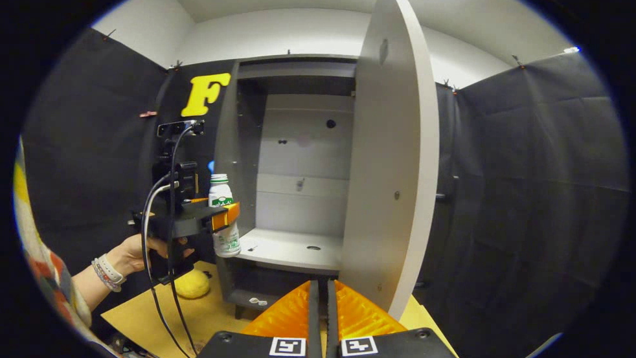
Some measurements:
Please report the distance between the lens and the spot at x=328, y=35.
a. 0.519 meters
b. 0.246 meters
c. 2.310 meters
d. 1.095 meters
d. 1.095 meters
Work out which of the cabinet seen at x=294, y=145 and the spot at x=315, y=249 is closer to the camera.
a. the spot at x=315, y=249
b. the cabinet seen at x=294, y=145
a. the spot at x=315, y=249
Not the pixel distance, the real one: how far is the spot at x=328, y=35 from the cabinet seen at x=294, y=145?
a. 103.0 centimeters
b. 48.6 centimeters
a. 103.0 centimeters
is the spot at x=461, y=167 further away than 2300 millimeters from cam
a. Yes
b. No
b. No
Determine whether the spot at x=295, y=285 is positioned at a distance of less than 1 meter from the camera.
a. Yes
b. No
a. Yes
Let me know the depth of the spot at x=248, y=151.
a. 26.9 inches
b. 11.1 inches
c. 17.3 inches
a. 26.9 inches
